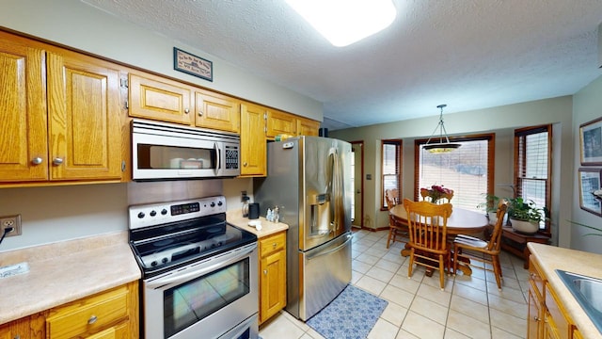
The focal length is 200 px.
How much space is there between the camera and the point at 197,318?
4.41 feet

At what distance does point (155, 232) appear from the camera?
62.9 inches

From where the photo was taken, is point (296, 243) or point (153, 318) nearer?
point (153, 318)

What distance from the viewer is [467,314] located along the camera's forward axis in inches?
77.1

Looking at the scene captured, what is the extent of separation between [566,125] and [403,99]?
1947 millimetres

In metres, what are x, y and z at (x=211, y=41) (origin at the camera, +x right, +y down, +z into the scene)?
(-0.66, -0.94, 1.50)

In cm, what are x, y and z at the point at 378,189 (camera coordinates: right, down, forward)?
(169, 44, 441)

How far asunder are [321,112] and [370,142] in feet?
6.47

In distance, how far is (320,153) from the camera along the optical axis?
1.97 m

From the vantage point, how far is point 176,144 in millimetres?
1445

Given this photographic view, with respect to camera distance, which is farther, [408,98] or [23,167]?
[408,98]

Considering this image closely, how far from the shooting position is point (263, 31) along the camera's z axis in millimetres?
1366

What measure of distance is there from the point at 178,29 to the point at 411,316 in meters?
3.07

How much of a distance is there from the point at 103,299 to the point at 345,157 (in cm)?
215

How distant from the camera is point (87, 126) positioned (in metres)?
1.19

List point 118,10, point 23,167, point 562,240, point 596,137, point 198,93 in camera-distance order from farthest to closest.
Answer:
1. point 562,240
2. point 596,137
3. point 198,93
4. point 118,10
5. point 23,167

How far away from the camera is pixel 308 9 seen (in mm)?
941

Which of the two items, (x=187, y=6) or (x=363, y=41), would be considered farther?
(x=363, y=41)

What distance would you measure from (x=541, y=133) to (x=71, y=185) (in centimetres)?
520

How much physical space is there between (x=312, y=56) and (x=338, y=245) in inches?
73.8

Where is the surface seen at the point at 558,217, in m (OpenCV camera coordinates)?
(3.35, 0.63, 2.64)

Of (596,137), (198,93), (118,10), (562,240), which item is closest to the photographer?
(118,10)

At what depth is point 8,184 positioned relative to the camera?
99cm
